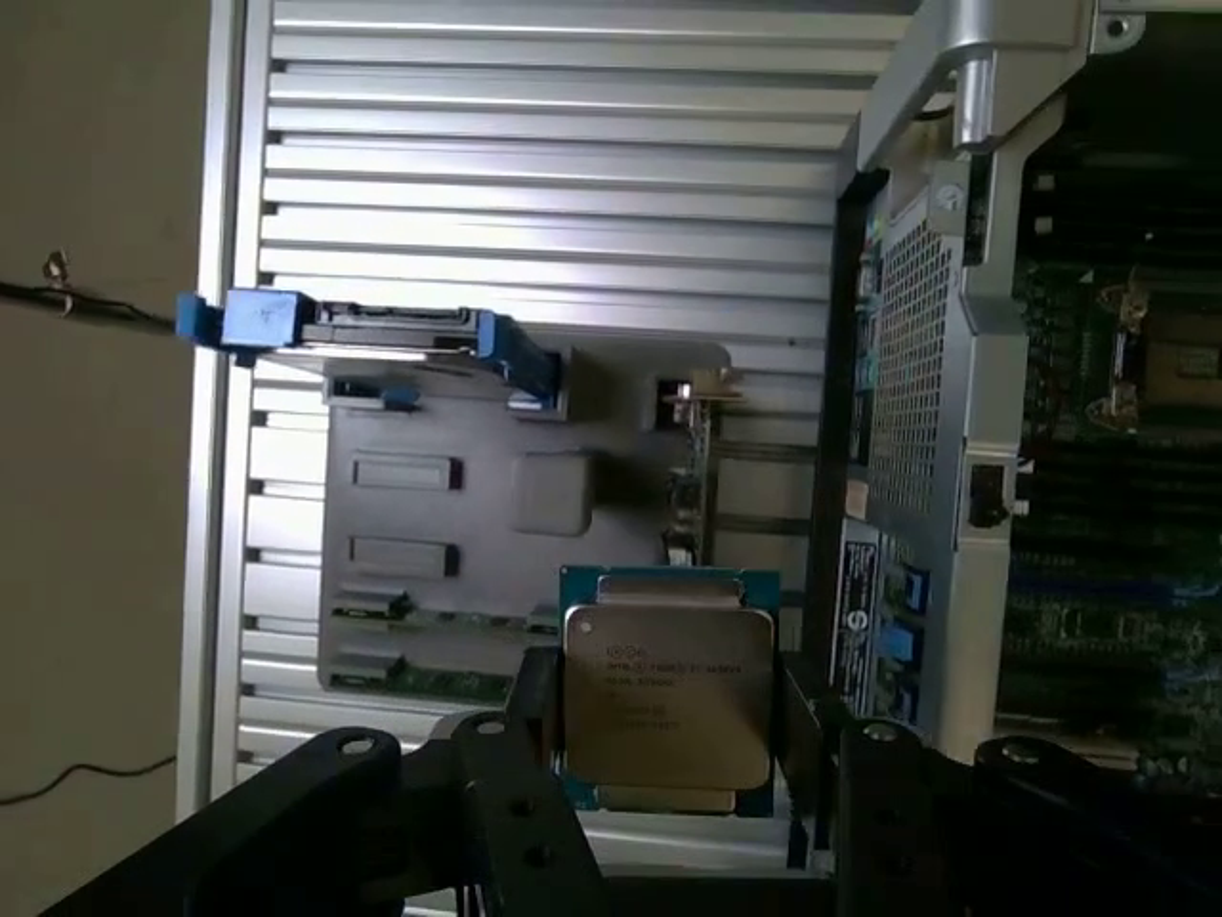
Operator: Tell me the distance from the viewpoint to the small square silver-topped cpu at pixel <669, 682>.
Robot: 136 millimeters
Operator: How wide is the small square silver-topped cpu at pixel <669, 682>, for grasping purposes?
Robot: 37 millimeters
